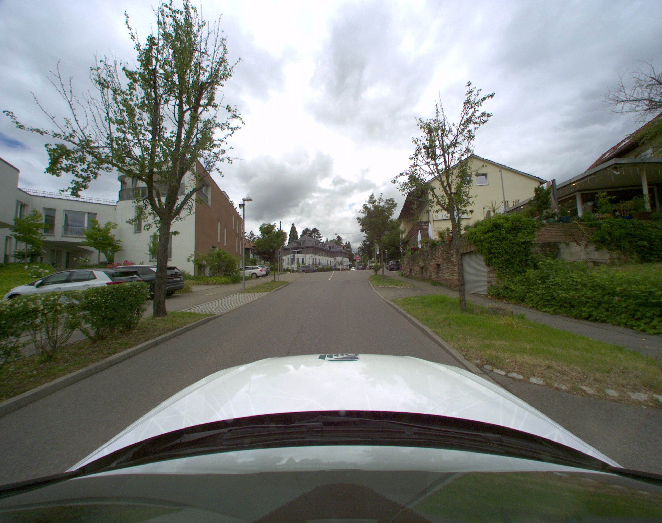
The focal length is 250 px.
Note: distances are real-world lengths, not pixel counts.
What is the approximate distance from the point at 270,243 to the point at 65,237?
2212 cm

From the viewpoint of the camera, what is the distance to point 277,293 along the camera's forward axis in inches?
534

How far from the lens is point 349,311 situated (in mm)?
7628

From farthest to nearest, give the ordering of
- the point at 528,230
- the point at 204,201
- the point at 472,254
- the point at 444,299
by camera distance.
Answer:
the point at 472,254, the point at 528,230, the point at 204,201, the point at 444,299

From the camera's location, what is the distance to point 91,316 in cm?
478

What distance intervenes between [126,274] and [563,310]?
1491 cm

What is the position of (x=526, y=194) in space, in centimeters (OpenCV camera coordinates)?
(1784, -603, 2314)

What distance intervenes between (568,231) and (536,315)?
563 centimetres

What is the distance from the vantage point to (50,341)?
161 inches

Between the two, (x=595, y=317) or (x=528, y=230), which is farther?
(x=528, y=230)

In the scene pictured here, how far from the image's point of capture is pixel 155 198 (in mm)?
6696

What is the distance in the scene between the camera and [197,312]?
7.71 metres

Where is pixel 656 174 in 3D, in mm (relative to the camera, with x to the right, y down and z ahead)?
(14319, -3787, 11055)

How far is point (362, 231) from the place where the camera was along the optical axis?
64.5 feet

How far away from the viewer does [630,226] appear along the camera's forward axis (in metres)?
9.57

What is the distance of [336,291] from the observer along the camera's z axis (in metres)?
13.2

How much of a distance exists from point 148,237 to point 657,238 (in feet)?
106

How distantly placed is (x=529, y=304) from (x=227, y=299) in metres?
11.8

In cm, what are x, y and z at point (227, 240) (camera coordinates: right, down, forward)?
(-1482, -268, 3391)

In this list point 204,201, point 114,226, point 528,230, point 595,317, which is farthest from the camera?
point 114,226

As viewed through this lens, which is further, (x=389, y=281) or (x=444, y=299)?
(x=389, y=281)

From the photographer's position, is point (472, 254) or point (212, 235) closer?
point (472, 254)

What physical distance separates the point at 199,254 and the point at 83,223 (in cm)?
1819
